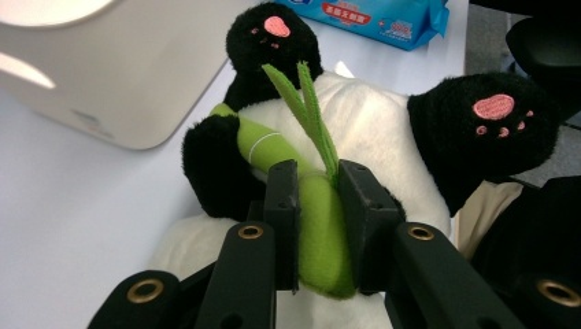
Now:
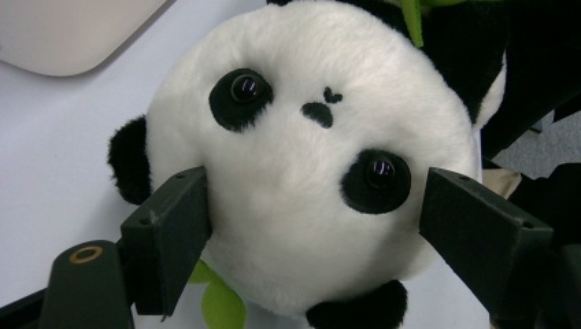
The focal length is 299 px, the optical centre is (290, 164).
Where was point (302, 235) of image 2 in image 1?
hidden
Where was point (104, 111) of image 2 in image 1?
[172, 170]
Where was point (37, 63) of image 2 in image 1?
[132, 144]
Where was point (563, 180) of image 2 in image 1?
[558, 196]
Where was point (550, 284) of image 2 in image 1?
on the gripper
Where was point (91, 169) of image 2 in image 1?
[167, 211]
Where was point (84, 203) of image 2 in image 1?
[164, 235]
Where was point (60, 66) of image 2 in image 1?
[145, 144]
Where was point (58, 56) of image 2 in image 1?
[144, 139]
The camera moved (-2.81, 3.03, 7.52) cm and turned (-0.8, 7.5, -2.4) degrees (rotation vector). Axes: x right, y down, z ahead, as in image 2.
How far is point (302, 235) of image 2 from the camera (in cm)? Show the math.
Same point in image 1: hidden, so can't triangulate
Depth ≈ 8.7 cm
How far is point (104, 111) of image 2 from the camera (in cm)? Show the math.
Same point in image 1: (172, 170)
Lens distortion: small
Without the rotation = (172, 170) rotated by (0.8, -7.5, 2.4) degrees = (124, 160)
Disparity in y = 160 - 111 = 49 px
Pixels from centre = 160 - 164 = -4 px
Depth = (focal length × move down - pixels from centre × move ahead) / disparity = (299 × 3.03 - (-4) × 7.52) / 49 = (905.97 - (-30.08)) / 49 = 936.05 / 49 = 19.1 cm
